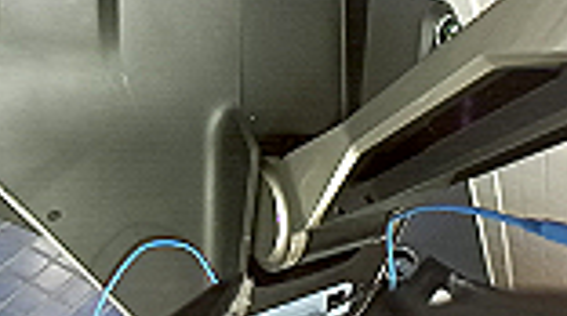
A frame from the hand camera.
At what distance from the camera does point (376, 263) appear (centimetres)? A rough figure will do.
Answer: 56 centimeters
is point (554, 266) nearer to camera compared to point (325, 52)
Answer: no
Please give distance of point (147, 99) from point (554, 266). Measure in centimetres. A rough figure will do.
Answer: 177 centimeters
